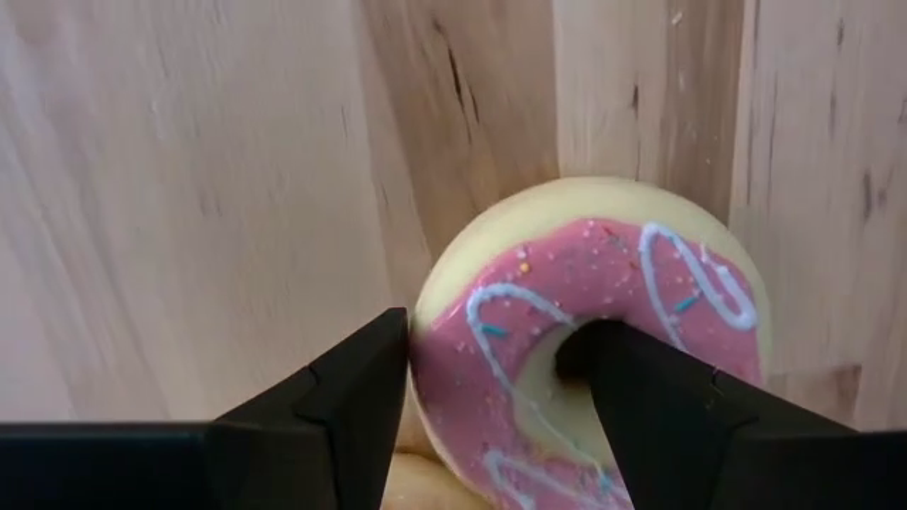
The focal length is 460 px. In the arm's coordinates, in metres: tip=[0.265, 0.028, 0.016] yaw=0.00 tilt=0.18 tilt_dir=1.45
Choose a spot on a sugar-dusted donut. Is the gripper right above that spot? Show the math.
Sugar-dusted donut: pixel (593, 247)
Going straight down, the gripper lands at: (499, 339)
Gap right in the picture ~ 0.016 m
Gap up in the picture ~ 0.024 m
Picture right, in the arm's axes = (cos(yaw), sin(yaw)) = (cos(0.00), sin(0.00)) = (1.000, 0.000)
Picture up, in the arm's axes = (-sin(yaw), cos(yaw)) = (0.000, 1.000)
Move = gap right * picture right + gap up * picture up = 0.016 * (1.000, 0.000) + 0.024 * (0.000, 1.000) = (0.016, 0.024) m
Goal = tip + move = (0.265, 0.028) + (0.016, 0.024) = (0.281, 0.052) m
Distance to move = sqrt(0.016**2 + 0.024**2) = 0.029 m
Lined up (within 0.02 m)? 0.029 >= 0.02, so no
